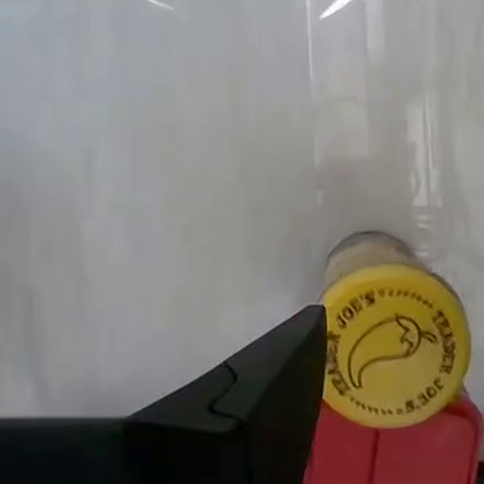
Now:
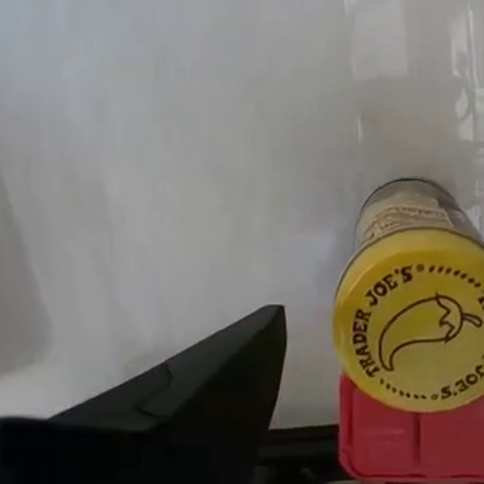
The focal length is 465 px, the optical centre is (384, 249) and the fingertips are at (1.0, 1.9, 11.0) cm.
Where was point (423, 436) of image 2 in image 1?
[380, 460]
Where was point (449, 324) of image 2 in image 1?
[408, 342]
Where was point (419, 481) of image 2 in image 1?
out of view
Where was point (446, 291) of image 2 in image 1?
[404, 313]
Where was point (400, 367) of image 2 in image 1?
[367, 384]
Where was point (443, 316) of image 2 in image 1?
[403, 334]
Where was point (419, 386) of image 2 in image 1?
[384, 401]
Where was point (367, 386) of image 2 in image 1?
[338, 404]
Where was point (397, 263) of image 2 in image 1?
[362, 290]
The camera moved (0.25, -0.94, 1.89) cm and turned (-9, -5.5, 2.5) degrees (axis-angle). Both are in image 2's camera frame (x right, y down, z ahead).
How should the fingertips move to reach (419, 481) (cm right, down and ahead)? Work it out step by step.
Same point in image 1: out of view, so can't triangulate
Depth by eye ~ 15.7 cm
Right of the camera = (x - centre x) * depth / focal length = (419 - 384) * 15.7 / 465 = 1.2 cm
Down from the camera = (y - centre y) * depth / focal length = (481 - 249) * 15.7 / 465 = 7.8 cm
Offset = (right, down, depth) - fingertips = (1.2, 7.8, 15.7) - (1.0, 1.9, 11.0) = (0.2, 5.9, 4.7) cm
Would closing now pinch that exact spot? no
